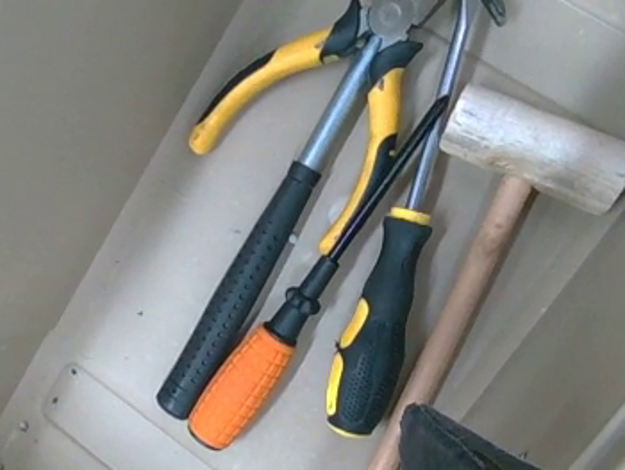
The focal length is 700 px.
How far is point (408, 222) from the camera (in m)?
0.291
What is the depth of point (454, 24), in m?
0.294
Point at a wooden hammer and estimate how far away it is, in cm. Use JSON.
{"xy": [577, 165], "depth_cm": 26.9}
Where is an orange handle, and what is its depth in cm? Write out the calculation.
Position in the image: (245, 381)
Edges: (203, 444), (275, 337)
Size in pixels = √((275 − 203)² + (444 − 337)²) = 129 px
Physical size ≈ 6.2 cm
Depth = focal length × physical size / size in pixels = 700 × 6.2 / 129 = 33.6 cm
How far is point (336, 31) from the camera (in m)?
0.294
